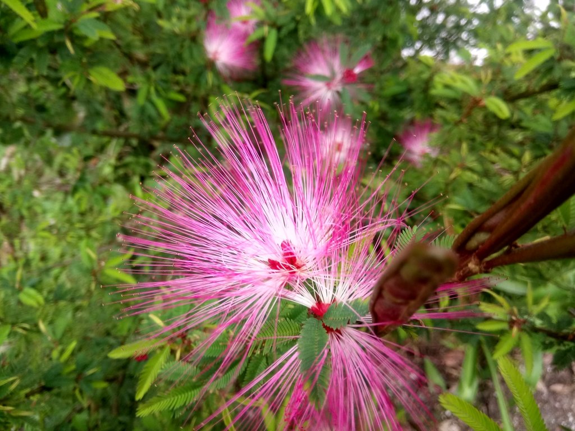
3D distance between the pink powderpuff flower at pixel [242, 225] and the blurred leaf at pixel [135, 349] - 48 mm
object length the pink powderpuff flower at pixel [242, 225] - 73 mm
